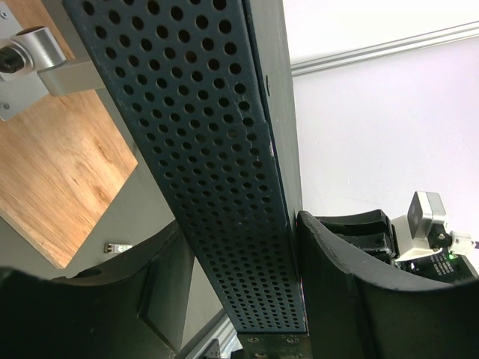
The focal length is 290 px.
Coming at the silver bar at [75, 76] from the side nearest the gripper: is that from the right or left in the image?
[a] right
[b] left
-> [a] right
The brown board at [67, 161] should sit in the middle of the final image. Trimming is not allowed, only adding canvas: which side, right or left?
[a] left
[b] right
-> [a] left
